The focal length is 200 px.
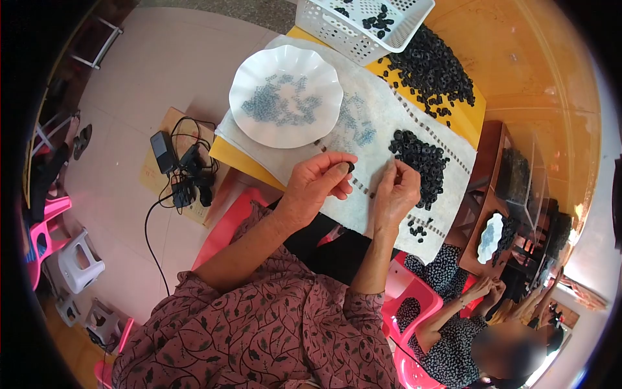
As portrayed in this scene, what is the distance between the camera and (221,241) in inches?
13.76

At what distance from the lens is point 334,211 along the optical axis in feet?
1.220

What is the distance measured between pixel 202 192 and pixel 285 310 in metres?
0.452

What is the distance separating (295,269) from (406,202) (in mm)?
268

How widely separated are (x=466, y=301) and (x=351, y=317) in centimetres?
53.1

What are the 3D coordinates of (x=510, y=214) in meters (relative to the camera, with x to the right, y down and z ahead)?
(0.792, 0.044, 0.568)

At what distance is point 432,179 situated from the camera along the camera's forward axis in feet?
1.315

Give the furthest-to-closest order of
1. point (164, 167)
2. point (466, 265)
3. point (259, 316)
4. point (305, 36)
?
1. point (466, 265)
2. point (164, 167)
3. point (305, 36)
4. point (259, 316)

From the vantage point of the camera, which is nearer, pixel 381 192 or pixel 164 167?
pixel 381 192

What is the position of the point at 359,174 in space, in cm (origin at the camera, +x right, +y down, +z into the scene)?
(6.4, -5.6, 37.0)

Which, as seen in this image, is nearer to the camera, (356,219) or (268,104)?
(268,104)

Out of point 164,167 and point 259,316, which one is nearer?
point 259,316

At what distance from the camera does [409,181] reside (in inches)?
12.38

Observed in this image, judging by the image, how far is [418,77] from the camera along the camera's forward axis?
0.361 meters

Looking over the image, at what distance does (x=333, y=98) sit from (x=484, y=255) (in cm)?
70.3

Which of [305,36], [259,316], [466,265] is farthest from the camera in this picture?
[466,265]

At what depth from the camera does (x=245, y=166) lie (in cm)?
30.8

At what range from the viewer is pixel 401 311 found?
732mm

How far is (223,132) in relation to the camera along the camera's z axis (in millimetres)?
284

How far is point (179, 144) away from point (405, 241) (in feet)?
2.312

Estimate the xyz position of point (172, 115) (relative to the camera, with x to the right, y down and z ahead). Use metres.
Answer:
(-0.499, -0.289, 0.454)

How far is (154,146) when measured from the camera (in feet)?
1.346

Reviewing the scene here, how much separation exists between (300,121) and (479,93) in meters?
0.610
